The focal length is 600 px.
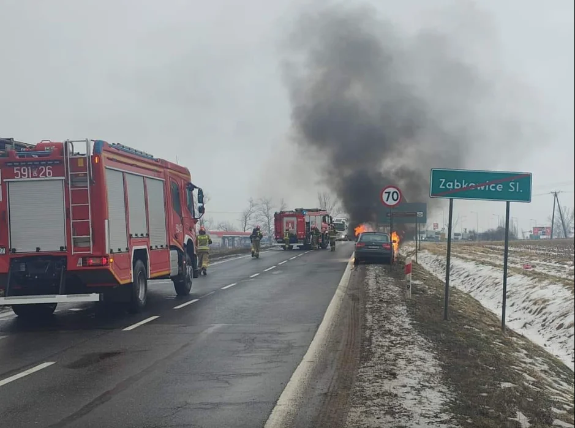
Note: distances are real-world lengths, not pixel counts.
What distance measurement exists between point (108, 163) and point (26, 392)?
518 cm

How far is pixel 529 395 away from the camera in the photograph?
586cm

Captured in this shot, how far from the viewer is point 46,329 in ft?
32.3

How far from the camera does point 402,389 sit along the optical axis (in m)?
5.75

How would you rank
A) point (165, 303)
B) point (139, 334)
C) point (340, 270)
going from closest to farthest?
1. point (139, 334)
2. point (165, 303)
3. point (340, 270)

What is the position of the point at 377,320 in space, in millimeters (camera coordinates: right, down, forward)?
(1487, 1760, 9992)

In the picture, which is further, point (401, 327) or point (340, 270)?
point (340, 270)

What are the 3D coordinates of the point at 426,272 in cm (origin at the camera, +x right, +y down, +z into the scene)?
(510, 213, 2219)

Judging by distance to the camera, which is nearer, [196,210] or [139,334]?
[139,334]

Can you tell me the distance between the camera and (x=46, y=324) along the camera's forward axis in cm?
1034

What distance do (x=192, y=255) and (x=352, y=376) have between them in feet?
31.0

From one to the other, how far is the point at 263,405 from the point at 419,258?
30334 mm

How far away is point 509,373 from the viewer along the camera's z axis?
676 centimetres

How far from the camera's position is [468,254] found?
35.9 metres

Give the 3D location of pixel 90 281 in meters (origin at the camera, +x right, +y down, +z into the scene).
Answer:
(-3.26, 1.13, 10.04)

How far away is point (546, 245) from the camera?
49.2 m

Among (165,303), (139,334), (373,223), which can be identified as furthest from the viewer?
(373,223)

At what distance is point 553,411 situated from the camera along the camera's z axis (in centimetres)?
560

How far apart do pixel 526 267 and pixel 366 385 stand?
1965 centimetres

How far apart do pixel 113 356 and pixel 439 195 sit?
5.71m

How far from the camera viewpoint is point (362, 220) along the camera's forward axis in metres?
52.7

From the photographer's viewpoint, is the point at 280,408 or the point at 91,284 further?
the point at 91,284

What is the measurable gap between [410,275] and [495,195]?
3410 millimetres
